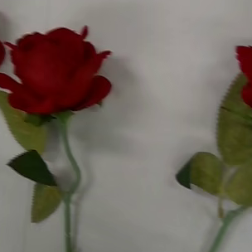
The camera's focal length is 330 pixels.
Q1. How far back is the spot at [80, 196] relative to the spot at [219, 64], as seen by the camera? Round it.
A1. 5 centimetres.

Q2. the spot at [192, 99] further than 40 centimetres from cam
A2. No.

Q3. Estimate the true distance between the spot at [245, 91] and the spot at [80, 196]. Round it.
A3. 17 centimetres.

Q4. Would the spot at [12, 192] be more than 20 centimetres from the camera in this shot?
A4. Yes.

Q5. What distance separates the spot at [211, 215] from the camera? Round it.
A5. 26 centimetres.

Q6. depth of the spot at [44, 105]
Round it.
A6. 23 centimetres.

